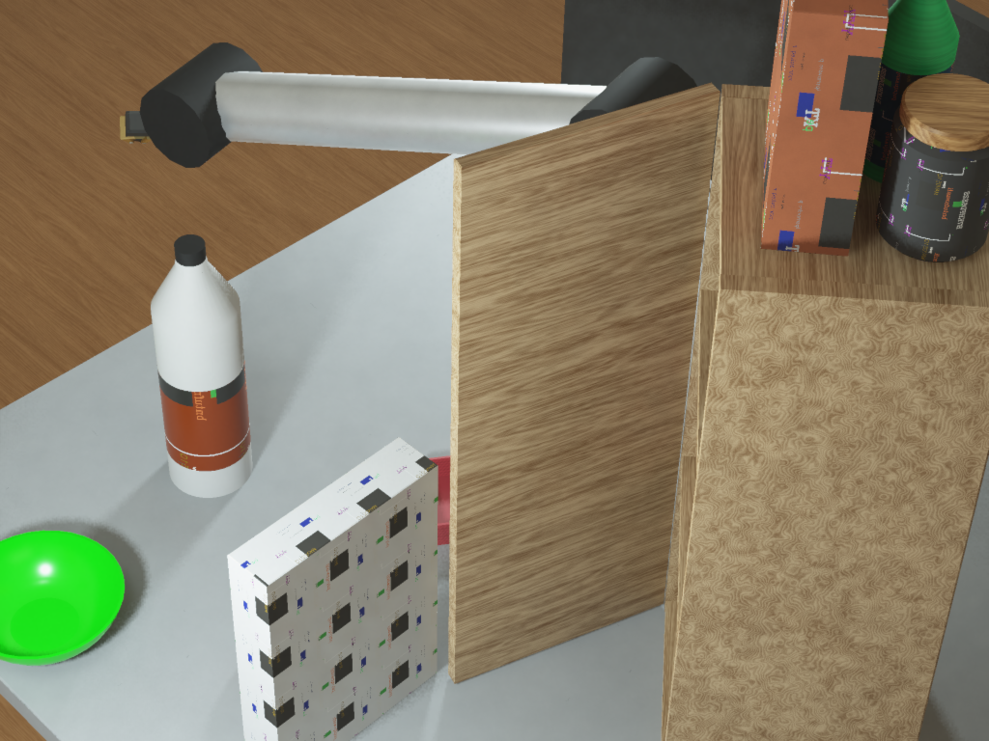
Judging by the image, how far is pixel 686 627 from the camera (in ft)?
6.249

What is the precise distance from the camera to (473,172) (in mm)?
1747

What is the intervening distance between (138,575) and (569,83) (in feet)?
3.112

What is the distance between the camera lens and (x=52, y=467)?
2.380m

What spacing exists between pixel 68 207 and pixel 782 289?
251.0 centimetres

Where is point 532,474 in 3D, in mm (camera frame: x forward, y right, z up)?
(2024, 34, -94)

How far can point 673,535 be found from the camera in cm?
217.4

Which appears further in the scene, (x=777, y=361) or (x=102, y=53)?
(x=102, y=53)

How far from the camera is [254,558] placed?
1905 millimetres

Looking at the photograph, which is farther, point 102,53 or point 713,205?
point 102,53

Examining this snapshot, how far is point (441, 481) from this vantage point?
7.782ft

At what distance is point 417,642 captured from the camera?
212.9 cm

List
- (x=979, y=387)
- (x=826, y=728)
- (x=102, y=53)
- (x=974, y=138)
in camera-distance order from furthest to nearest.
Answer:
(x=102, y=53) → (x=826, y=728) → (x=979, y=387) → (x=974, y=138)

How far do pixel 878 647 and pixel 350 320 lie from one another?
2.843 ft

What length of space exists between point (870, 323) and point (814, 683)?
0.421 metres

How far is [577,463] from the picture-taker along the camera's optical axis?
2.044 meters

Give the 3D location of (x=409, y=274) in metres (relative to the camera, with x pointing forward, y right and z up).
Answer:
(2.616, -0.100, 0.112)

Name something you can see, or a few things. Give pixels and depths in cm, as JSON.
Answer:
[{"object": "jar", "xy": [938, 170], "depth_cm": 160.3}, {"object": "bottle", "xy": [202, 374], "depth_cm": 223.0}]
